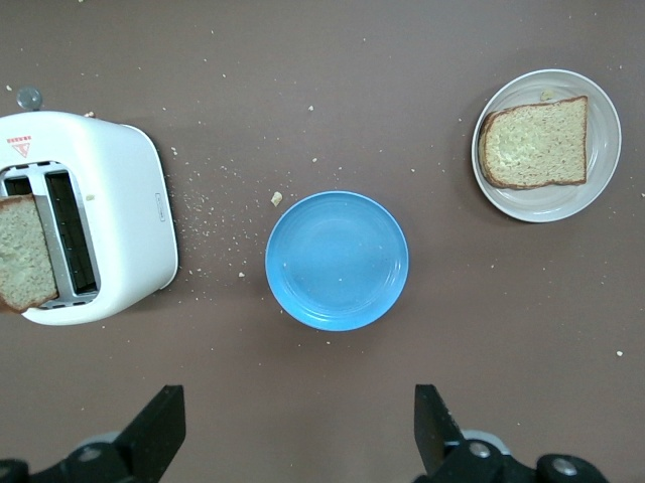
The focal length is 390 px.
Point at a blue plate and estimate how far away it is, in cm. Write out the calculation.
Location: (339, 260)
Edge pixels: (265, 261), (408, 261)
Size in the image = 408 - 265 = 143 px
Physical size ~ 19.8 cm
Distance from the camera = focal length * physical size / size in the image = 390 * 19.8 / 143 = 54.0 cm
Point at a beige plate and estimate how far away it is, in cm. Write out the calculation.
Location: (606, 152)
Edge pixels: (489, 202), (602, 89)
Size in the image = sqrt((602 - 489)**2 + (202 - 89)**2) = 160 px
Physical size ~ 20.0 cm
Distance from the camera = focal length * physical size / size in the image = 390 * 20.0 / 160 = 48.8 cm
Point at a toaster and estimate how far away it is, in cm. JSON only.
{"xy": [112, 220], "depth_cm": 40.1}
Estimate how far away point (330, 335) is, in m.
0.58
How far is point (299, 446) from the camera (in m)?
0.61
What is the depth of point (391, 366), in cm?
58.9
